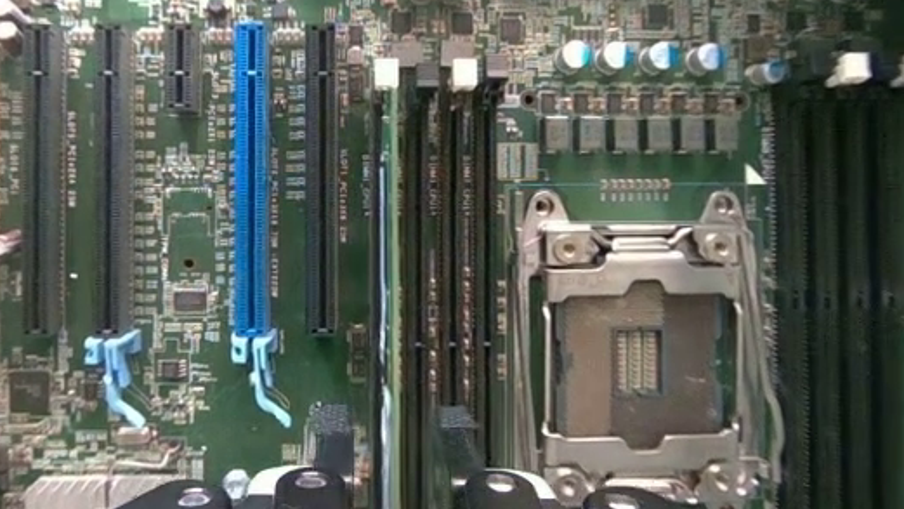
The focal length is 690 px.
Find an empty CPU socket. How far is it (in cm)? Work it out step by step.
Pixel: (637, 350)
Edge pixels: (514, 350), (760, 353)
Apparent span = √((760 - 514)² + (353 - 350)²) = 246 px
True span ≈ 7.8 cm
Depth = focal length · true span / apparent span = 690 · 7.8 / 246 = 21.9 cm
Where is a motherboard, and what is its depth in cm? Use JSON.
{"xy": [195, 218], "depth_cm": 20.7}
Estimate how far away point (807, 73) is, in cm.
20.0
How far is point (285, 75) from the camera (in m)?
0.21
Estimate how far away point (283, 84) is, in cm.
20.9
